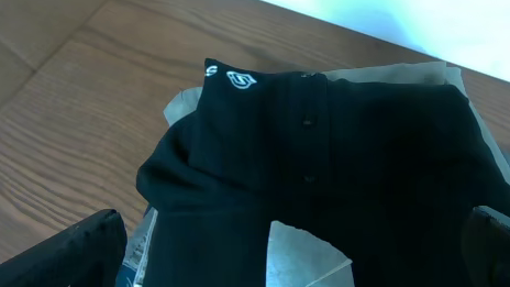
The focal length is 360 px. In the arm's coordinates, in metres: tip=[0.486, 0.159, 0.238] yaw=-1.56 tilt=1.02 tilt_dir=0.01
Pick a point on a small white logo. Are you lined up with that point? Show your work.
Small white logo: pixel (242, 79)
Where the gripper would land if lowered vertically: (293, 276)
Error right in the picture: about -0.040 m
Error up in the picture: about 0.131 m
Picture right, in the arm's axes = (cos(yaw), sin(yaw)) = (cos(-1.56), sin(-1.56)) = (0.011, -1.000)
Picture up, in the arm's axes = (-sin(yaw), cos(yaw)) = (1.000, 0.011)
Move = error right * picture right + error up * picture up = -0.040 * (0.011, -1.000) + 0.131 * (1.000, 0.011) = (0.131, 0.041) m
Target = tip + move = (0.486, 0.159) + (0.131, 0.041) = (0.617, 0.200) m
Distance to move = sqrt(0.131^2 + 0.041^2) = 0.137 m
Lined up (within 0.02 m)? 0.137 >= 0.02, so no
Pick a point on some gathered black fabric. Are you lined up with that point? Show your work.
Gathered black fabric: pixel (354, 161)
Where the gripper would land if lowered vertically: (293, 276)
Error right in the picture: about 0.039 m
Error up in the picture: about 0.067 m
Picture right, in the arm's axes = (cos(yaw), sin(yaw)) = (cos(-1.56), sin(-1.56)) = (0.011, -1.000)
Picture up, in the arm's axes = (-sin(yaw), cos(yaw)) = (1.000, 0.011)
Move = error right * picture right + error up * picture up = 0.039 * (0.011, -1.000) + 0.067 * (1.000, 0.011) = (0.067, -0.038) m
Target = tip + move = (0.486, 0.159) + (0.067, -0.038) = (0.553, 0.121) m
Distance to move = sqrt(0.067^2 + (-0.038)^2) = 0.077 m
Lined up (within 0.02 m)? 0.077 >= 0.02, so no
